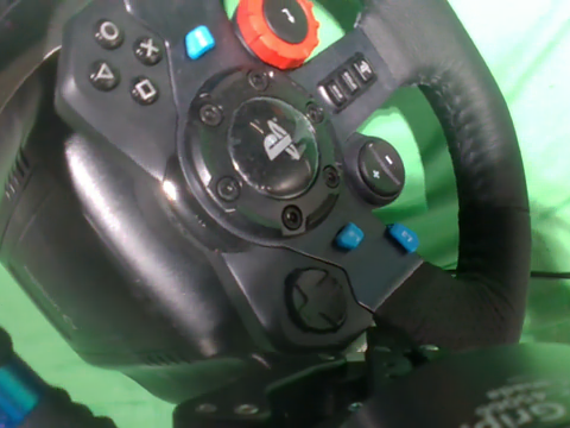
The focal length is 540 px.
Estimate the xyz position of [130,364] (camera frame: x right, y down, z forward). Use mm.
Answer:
(-87, 84, 304)

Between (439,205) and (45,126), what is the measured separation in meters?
0.253

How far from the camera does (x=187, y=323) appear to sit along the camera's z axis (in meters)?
0.240

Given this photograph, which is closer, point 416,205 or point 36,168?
point 36,168

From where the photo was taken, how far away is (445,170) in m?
0.362

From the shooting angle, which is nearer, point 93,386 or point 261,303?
point 261,303

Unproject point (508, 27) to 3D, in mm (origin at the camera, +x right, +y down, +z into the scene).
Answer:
(142, -118, 340)

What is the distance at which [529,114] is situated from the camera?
35.2cm

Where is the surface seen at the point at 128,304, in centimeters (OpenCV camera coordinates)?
(-7.3, 4.2, 25.2)

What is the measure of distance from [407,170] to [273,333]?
0.721 ft

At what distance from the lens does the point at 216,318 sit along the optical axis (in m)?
0.238

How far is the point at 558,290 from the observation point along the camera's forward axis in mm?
379

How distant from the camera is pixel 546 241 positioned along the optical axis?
372 mm

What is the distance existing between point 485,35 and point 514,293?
0.604 ft

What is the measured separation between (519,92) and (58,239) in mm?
290

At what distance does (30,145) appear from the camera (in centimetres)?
23.0

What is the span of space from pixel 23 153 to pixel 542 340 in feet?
1.172

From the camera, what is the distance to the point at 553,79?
0.345m

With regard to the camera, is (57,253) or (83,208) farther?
(57,253)

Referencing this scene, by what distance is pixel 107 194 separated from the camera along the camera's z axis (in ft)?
0.736

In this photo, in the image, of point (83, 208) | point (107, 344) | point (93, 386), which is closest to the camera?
point (83, 208)

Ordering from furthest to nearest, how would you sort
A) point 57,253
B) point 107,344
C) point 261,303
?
point 107,344 → point 57,253 → point 261,303
